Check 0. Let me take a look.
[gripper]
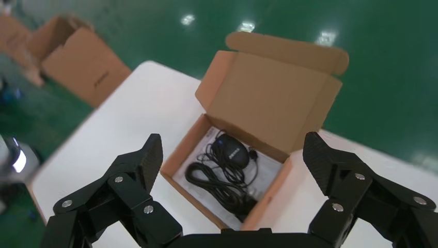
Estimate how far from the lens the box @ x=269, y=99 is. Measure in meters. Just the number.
0.47
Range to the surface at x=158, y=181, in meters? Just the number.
0.56
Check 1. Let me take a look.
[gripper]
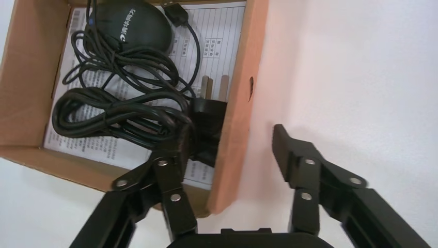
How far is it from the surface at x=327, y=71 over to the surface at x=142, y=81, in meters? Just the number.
0.15
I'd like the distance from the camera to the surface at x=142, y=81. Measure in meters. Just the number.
0.20
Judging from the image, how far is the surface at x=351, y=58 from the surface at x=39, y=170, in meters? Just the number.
0.27
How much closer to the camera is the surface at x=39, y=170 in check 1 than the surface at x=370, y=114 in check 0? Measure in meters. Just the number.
1.03
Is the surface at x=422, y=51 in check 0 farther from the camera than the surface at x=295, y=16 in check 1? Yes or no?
yes
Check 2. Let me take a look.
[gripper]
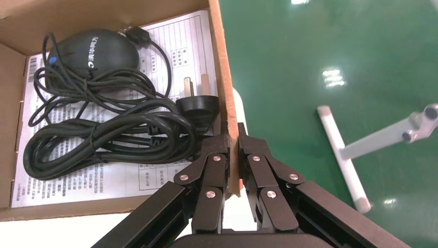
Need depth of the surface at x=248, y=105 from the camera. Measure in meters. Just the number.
1.18
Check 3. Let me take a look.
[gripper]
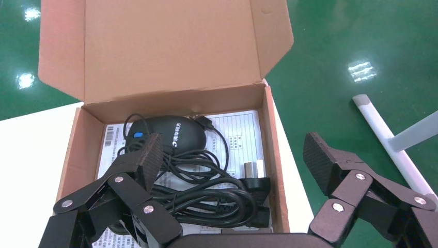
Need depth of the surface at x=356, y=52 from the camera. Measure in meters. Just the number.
1.14
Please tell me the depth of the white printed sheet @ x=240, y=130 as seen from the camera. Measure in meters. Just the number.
0.29
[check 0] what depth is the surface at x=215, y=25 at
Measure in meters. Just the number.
1.95
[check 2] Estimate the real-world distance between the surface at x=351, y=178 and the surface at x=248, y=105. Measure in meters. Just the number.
0.59
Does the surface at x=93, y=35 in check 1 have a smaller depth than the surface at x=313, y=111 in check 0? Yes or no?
yes
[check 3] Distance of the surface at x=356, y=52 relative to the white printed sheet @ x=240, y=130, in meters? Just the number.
1.15
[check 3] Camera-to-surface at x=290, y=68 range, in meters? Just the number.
1.15
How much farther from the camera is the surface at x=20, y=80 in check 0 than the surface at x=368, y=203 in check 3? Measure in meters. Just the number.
2.72
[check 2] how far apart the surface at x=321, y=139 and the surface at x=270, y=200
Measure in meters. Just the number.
1.15
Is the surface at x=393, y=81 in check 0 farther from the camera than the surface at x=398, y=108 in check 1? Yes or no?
yes
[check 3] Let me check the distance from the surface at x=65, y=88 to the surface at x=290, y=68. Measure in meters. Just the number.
1.07
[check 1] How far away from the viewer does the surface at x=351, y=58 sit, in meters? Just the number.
0.16
